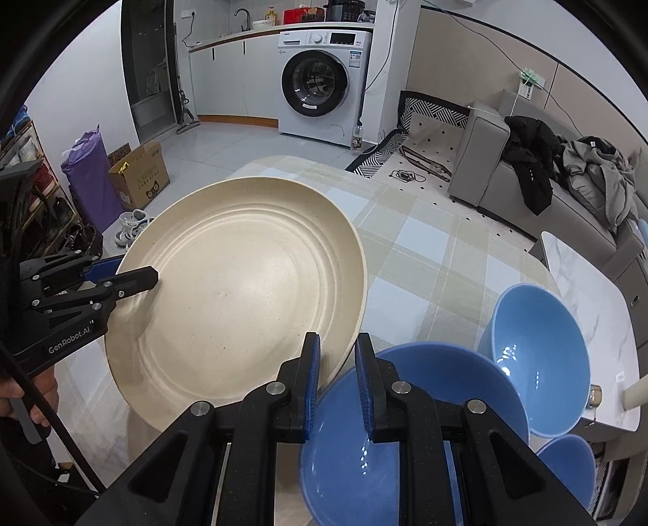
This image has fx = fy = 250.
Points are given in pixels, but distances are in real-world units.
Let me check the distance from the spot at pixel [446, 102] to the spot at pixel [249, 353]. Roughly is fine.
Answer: 223 cm
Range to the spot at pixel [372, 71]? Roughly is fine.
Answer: 116 cm
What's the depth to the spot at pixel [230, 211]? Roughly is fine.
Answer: 21 cm
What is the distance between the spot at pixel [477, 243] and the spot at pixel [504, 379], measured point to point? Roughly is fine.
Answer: 32 cm
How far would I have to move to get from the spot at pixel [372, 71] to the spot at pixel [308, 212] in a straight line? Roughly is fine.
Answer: 162 cm
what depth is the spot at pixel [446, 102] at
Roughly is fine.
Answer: 149 cm
